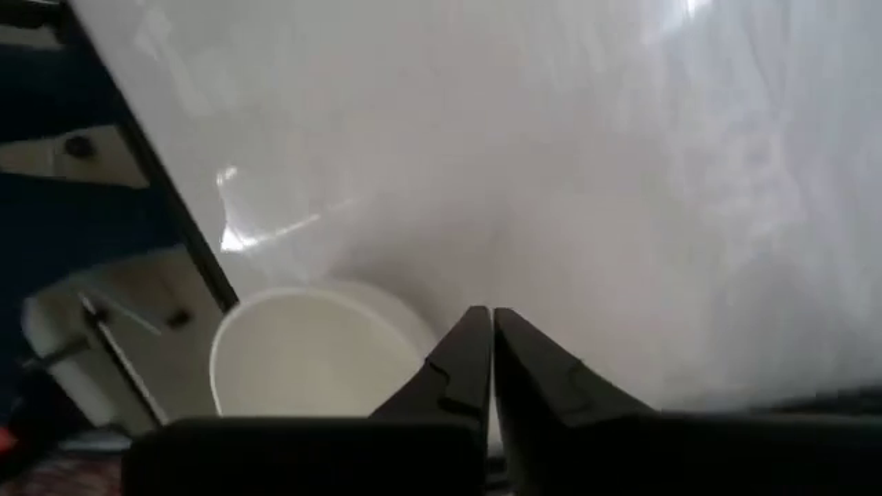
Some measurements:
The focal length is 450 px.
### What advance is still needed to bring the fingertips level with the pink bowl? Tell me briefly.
I don't see any pink bowl in this image.

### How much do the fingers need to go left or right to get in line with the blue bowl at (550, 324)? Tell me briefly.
I don't see any blue bowl in this image.

